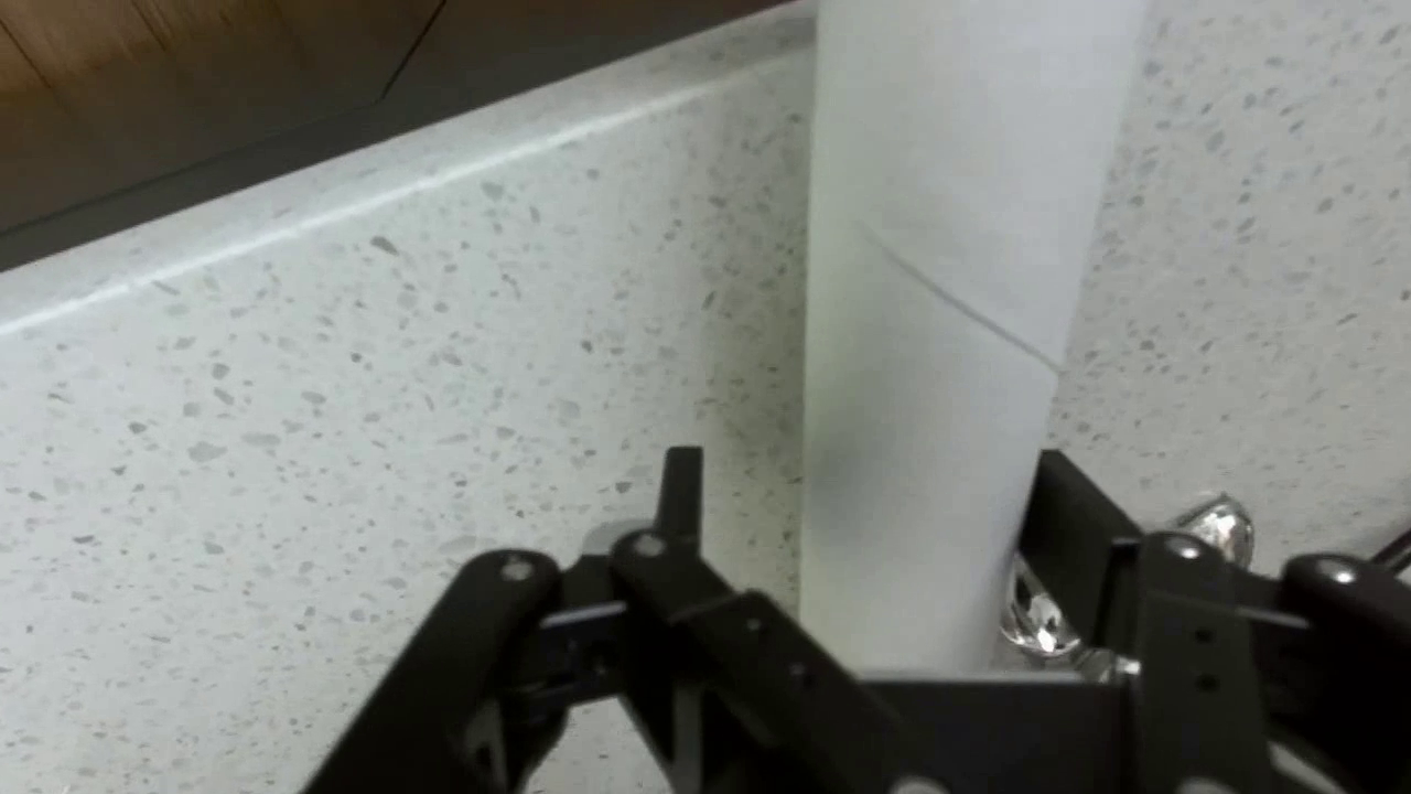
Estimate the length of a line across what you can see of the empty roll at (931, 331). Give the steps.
Real size ≈ 4.5 cm
Edges: (805, 325), (1068, 339)
Size in pixels = √((1068 - 805)² + (339 - 325)²) = 263 px
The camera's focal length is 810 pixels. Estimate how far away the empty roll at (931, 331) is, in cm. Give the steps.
Depth = focal length × real size / size in pixels = 810 × 4.5 / 263 = 13.9 cm
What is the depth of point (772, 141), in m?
0.148
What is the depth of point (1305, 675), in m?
0.114
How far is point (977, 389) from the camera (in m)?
0.138
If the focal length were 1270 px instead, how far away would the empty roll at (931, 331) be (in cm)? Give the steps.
Depth = focal length × real size / size in pixels = 1270 × 4.5 / 263 = 21.7 cm
